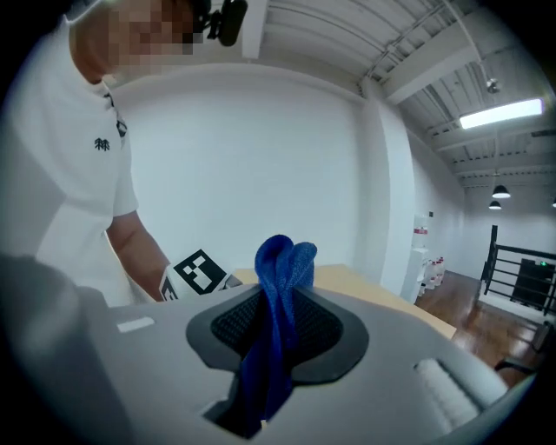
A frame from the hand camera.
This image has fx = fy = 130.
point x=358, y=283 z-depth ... 77 cm
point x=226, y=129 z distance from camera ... 93 cm
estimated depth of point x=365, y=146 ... 117 cm
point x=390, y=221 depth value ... 97 cm
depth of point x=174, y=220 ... 89 cm
